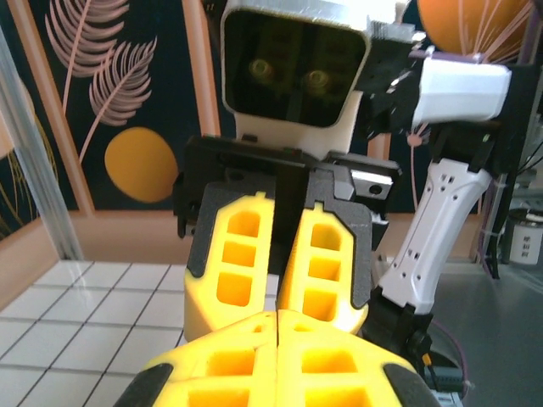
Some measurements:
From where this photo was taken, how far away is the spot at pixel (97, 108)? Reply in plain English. The camera is 0.728 m from the spot at pixel (97, 108).
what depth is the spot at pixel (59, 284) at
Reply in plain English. Close to 0.753 m.
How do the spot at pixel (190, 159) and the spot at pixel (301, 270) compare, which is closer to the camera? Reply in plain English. The spot at pixel (301, 270), by the look of it.
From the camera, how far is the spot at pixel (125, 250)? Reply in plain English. It's about 0.880 m away.
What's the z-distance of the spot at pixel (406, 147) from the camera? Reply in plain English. Roughly 0.671 m from the viewpoint.
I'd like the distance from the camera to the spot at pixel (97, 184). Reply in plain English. Roughly 0.813 m from the viewpoint.
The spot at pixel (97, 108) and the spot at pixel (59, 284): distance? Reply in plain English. That's roughly 0.405 m.
